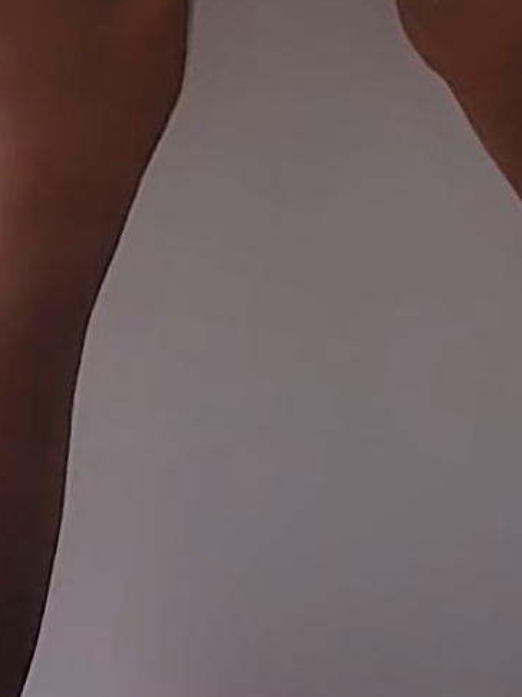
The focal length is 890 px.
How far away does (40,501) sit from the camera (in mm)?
329

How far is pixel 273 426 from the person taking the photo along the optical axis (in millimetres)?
1262

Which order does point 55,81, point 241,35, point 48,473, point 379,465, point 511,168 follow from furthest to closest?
1. point 379,465
2. point 241,35
3. point 48,473
4. point 511,168
5. point 55,81

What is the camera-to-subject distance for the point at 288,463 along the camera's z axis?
127.0 cm

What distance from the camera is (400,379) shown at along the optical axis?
4.089 ft

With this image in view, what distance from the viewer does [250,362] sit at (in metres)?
1.241

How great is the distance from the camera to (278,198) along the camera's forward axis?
46.98 inches

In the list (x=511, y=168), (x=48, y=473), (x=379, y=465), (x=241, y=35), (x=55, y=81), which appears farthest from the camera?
(x=379, y=465)

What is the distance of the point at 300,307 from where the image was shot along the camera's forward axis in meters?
1.234

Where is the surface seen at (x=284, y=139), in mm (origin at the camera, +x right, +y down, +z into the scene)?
(31, -268, 1175)

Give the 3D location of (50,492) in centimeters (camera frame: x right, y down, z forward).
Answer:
(-7.9, 5.4, 33.2)

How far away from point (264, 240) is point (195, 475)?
1.111ft

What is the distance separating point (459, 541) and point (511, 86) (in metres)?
1.114

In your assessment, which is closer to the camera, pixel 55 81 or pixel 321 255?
pixel 55 81

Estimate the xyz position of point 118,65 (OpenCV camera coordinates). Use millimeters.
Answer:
(-41, -80, 261)

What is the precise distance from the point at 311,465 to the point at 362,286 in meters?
0.262

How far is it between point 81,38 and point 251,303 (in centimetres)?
97.8

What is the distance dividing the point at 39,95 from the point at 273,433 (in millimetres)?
1030

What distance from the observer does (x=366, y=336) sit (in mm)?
1240

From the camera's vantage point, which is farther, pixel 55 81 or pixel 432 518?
pixel 432 518

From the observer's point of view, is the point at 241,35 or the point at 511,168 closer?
the point at 511,168

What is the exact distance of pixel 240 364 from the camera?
124.0 centimetres

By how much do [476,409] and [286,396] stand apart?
270 mm
